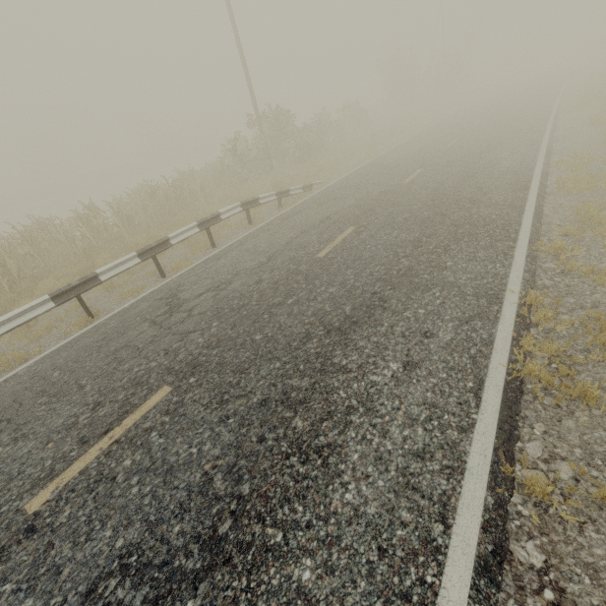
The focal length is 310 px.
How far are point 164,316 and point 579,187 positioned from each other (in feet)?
33.0

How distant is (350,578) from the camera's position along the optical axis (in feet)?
7.29

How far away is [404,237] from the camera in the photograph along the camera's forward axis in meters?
6.95

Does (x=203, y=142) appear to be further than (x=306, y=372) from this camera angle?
Yes

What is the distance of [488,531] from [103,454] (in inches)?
150

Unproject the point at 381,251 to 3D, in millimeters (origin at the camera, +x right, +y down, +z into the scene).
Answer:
(1622, -1075, 6582)

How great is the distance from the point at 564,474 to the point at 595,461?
32 centimetres

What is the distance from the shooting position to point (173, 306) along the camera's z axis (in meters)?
6.44

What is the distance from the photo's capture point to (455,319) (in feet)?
14.4

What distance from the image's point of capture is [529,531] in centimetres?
239

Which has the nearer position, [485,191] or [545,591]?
[545,591]

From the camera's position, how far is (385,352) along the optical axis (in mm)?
4067

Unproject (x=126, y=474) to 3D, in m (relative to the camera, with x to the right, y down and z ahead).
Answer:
(-1.83, 1.78, 3.22)

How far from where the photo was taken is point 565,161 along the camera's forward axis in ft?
32.1

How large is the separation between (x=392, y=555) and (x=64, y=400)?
466cm

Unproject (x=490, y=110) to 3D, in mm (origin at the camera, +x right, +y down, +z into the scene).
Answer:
(13212, -13577, 22604)

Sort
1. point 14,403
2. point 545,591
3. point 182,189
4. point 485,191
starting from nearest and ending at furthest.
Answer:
point 545,591 → point 14,403 → point 485,191 → point 182,189

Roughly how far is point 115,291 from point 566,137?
56.6 ft

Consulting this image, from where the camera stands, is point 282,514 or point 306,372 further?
point 306,372

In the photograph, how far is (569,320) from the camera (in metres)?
4.09

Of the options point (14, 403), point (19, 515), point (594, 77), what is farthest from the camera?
point (594, 77)

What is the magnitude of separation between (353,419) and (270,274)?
404cm
